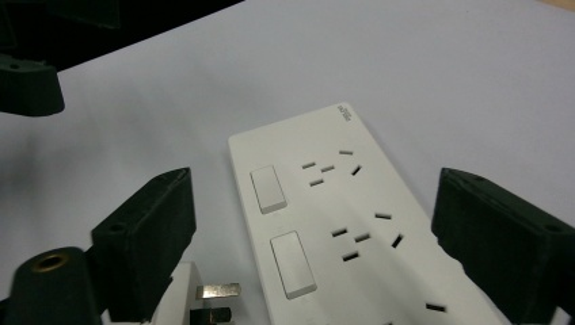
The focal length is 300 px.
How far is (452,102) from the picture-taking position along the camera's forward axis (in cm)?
21.8

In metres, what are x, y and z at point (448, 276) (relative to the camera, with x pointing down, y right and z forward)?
(0.048, 0.069, 0.124)

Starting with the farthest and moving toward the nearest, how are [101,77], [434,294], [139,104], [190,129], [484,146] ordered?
1. [101,77]
2. [139,104]
3. [190,129]
4. [484,146]
5. [434,294]

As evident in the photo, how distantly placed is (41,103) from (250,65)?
18.2 centimetres

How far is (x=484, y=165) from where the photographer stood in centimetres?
18.2

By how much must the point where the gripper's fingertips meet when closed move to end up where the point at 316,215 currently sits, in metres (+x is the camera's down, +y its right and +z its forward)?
(0.019, 0.006, 0.037)

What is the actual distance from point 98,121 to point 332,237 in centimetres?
22.9

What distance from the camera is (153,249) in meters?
0.072

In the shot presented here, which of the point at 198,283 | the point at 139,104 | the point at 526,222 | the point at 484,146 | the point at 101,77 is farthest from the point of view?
the point at 101,77

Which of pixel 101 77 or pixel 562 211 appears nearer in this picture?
pixel 562 211

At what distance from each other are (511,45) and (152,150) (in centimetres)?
31.1

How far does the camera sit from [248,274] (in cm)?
15.9

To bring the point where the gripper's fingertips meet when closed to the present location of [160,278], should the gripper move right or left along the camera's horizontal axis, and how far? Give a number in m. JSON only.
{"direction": "left", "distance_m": 0.041}

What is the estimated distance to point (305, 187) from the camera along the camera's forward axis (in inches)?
6.31

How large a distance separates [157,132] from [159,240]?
0.183 metres

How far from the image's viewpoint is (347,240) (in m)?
0.139

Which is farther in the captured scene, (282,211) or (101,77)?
(101,77)

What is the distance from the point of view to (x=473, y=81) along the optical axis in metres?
0.229

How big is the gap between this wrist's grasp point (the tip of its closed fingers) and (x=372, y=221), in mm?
50

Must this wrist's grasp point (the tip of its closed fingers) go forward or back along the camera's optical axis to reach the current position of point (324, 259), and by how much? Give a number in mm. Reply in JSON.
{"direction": "forward", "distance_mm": 23}

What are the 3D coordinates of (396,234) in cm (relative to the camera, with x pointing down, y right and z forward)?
(3.4, 5.2, 13.8)

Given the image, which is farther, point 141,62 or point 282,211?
point 141,62

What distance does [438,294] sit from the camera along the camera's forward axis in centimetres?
12.0

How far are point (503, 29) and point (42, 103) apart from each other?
347mm

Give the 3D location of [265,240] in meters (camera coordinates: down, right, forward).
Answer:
(0.038, -0.010, 0.145)

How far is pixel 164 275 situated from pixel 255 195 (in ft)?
0.284

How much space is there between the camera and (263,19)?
32.8cm
